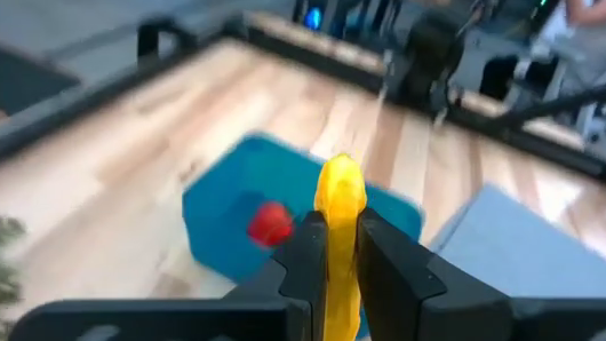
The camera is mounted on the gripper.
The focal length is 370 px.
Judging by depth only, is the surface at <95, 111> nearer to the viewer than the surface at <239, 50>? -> yep
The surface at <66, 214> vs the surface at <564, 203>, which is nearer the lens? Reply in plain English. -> Measured from the camera, the closer of the surface at <66, 214> and the surface at <564, 203> is the surface at <66, 214>.
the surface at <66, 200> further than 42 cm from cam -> nope
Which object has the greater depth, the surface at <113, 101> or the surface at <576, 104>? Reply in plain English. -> Seen from the camera, of the surface at <113, 101> and the surface at <576, 104> the further one is the surface at <576, 104>.
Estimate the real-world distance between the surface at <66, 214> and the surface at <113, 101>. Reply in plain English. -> A string stretched from the surface at <66, 214> to the surface at <113, 101> would measure 18.9 cm.
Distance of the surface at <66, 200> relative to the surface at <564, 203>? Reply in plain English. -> From the surface at <564, 203> to the surface at <66, 200> it is 64.3 cm.
